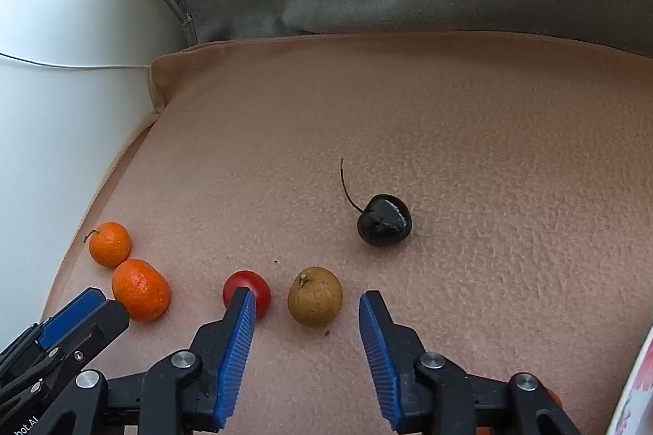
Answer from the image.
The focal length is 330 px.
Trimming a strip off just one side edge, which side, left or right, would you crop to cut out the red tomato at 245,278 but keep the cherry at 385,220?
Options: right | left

left

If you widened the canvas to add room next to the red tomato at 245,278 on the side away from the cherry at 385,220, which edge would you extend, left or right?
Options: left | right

left

